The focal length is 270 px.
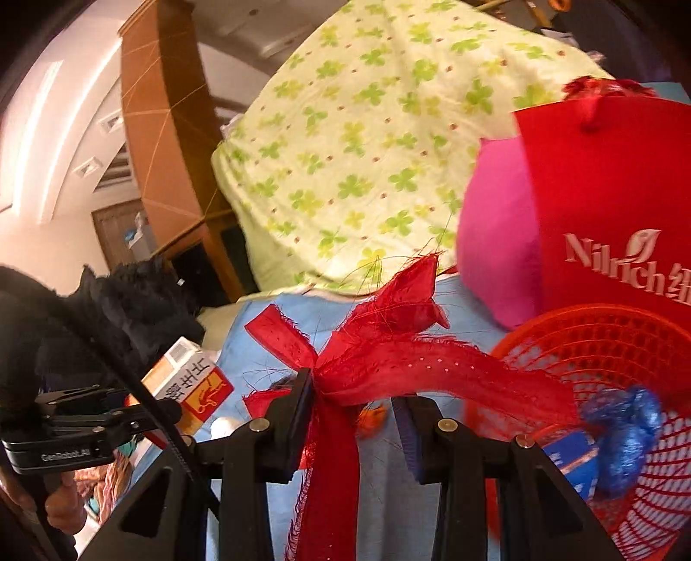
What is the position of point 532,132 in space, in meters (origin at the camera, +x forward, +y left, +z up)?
(0.182, -0.189, 0.179)

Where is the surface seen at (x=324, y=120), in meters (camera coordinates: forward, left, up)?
(0.854, 0.097, 0.719)

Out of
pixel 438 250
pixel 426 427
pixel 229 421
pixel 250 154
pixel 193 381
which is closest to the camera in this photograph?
pixel 426 427

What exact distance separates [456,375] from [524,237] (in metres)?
0.339

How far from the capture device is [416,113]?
0.733 meters

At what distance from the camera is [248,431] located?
7.1cm

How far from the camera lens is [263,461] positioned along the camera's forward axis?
0.064 metres

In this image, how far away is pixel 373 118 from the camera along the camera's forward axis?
80.8 centimetres

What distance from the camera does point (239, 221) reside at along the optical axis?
1.088 metres

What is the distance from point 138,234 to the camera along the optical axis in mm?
3211

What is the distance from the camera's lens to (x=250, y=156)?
3.177ft

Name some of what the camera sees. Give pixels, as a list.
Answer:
- frayed red ribbon (389, 358)
- blue wrapper (622, 436)
- red mesh basket (605, 345)

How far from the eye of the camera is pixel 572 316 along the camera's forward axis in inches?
7.28

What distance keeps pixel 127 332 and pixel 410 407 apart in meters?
0.771

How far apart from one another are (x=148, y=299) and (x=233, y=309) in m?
0.334

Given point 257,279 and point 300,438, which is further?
point 257,279

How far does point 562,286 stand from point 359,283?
2.131 ft

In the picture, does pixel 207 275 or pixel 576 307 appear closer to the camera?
pixel 576 307
